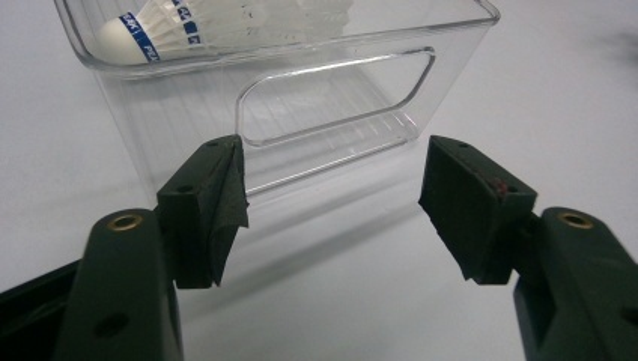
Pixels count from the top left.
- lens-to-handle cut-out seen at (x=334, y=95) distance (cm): 20.6
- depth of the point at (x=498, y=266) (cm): 8.2
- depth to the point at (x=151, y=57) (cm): 16.3
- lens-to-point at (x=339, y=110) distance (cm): 19.9
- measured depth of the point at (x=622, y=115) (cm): 27.0
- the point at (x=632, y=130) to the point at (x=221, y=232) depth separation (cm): 17.4
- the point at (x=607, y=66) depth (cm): 32.2
